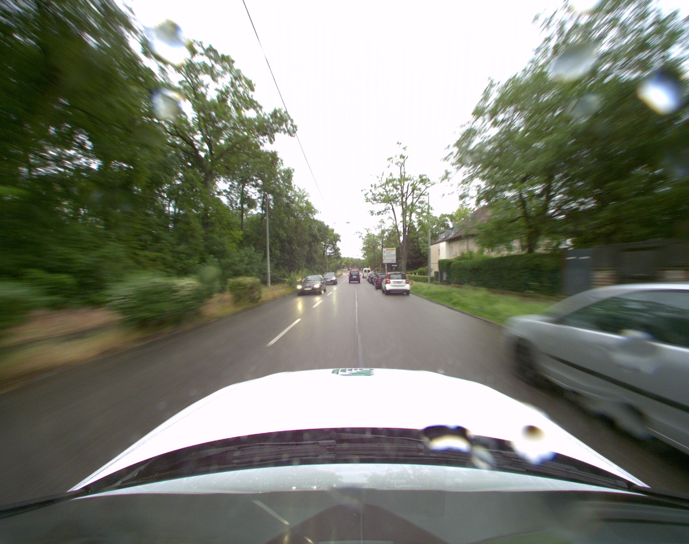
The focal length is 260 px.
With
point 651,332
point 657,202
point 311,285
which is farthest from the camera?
point 311,285

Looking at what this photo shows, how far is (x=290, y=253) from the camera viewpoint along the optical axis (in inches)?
1673

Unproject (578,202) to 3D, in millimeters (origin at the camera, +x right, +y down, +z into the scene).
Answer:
(8818, -2570, 9924)

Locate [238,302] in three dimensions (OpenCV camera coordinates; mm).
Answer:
(-5212, 1479, 12166)

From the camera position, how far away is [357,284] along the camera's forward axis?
32.2 m

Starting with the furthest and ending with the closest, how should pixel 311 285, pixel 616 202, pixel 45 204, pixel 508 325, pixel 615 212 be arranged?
pixel 311 285 > pixel 45 204 > pixel 616 202 > pixel 615 212 > pixel 508 325

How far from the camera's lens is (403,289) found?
1729 cm

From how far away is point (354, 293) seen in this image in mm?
18092

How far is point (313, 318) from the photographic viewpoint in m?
8.55

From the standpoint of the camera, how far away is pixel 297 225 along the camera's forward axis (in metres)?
46.0

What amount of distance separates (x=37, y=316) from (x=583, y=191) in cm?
1489

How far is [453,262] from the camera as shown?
72.9 feet

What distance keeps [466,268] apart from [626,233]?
10355mm

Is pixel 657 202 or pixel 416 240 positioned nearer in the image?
pixel 657 202

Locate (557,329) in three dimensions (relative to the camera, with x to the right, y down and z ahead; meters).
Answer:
(2.42, 0.67, 3.00)

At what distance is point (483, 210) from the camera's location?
17.2 m

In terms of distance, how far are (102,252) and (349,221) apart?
69.3ft

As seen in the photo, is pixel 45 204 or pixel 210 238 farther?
pixel 210 238

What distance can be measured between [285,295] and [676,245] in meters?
18.2

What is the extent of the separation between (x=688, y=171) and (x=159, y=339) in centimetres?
1440

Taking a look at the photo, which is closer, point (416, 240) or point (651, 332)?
point (651, 332)

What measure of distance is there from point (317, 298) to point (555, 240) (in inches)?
706

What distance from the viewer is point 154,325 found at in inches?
268
